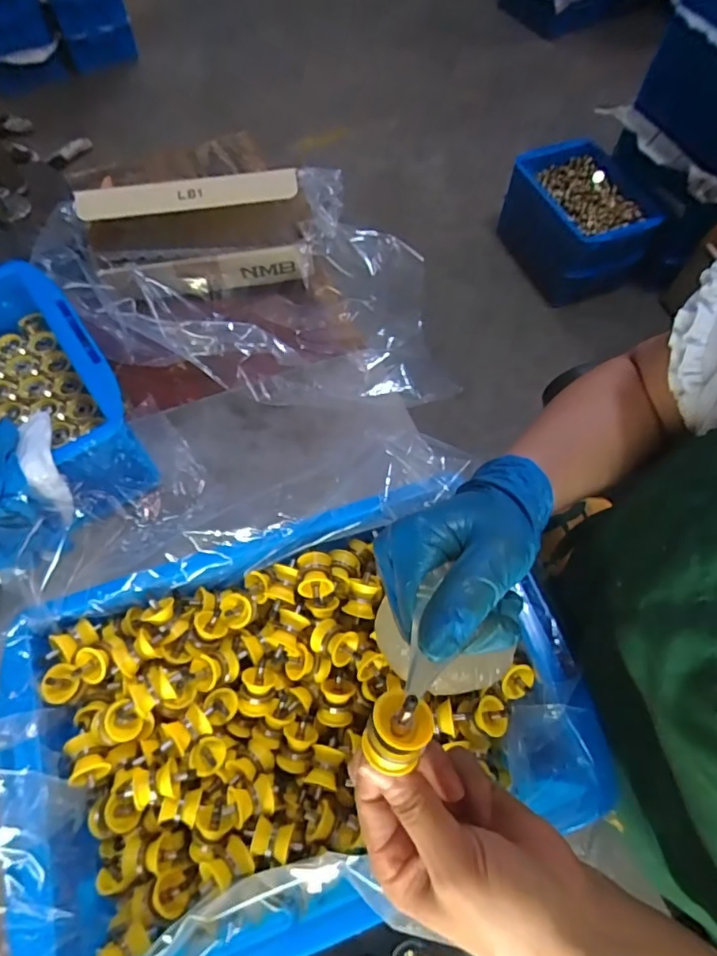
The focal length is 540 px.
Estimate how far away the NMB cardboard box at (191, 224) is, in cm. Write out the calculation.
Edge pixels: (88, 239), (306, 215)
Actual size ~ 24.1 cm
Apparent size = sqrt((306 - 88)**2 + (239 - 215)**2) = 219 px
Depth = focal length * actual size / apparent size = 540 * 24.1 / 219 = 59.4 cm
